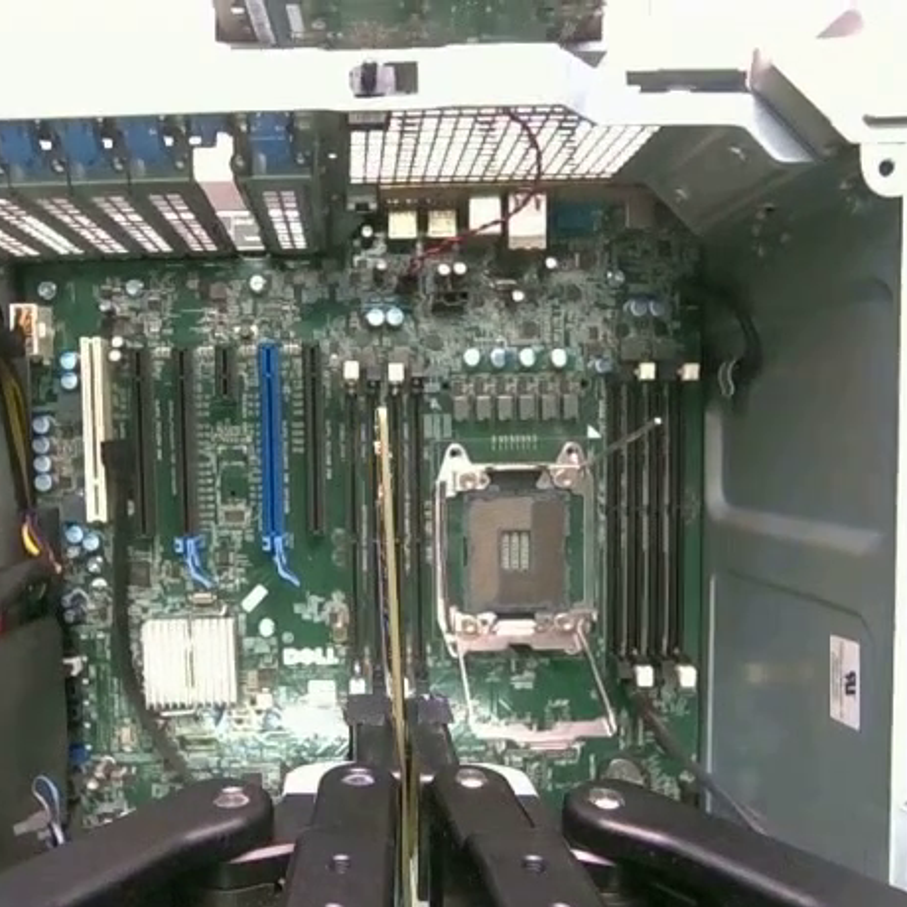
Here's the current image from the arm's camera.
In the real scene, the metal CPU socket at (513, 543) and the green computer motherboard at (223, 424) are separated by 15.1 centimetres, point to point.
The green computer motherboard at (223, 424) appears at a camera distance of 37.4 centimetres.
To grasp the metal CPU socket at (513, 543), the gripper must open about 7.5 centimetres.
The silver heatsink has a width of 4.5 centimetres.
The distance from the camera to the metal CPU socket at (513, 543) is 37.5 centimetres.
